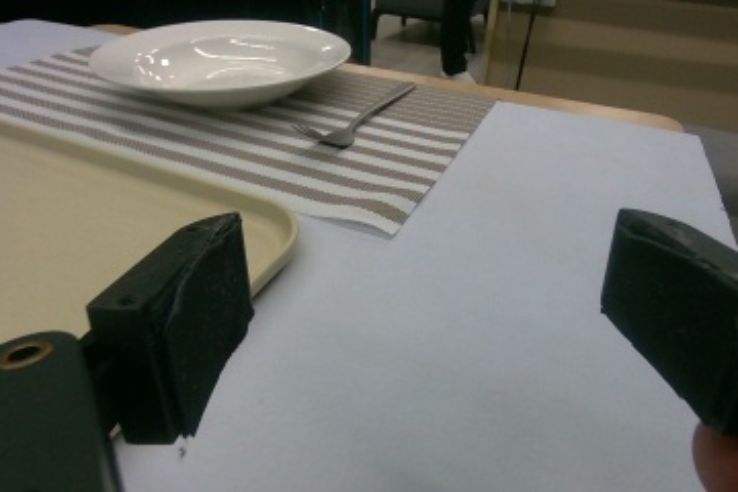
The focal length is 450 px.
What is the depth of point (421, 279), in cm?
21.5
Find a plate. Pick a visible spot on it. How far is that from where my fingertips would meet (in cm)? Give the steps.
Where the fingertips would meet: at (430, 271), depth ≈ 11.2 cm
Plate: at (218, 52), depth ≈ 44.4 cm
Ahead = object depth - fingertip depth = 44.4 - 11.2 = 33.2 cm
Right of the fingertips ≈ -18.6 cm
Down from the fingertips ≈ -20.0 cm
Straight-line distance = √(ahead² + right² + down²) = √(33.2² + (-18.6)² + (-20.0)²) = 43.0 cm
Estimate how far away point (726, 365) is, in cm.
7.1
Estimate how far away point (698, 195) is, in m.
0.290
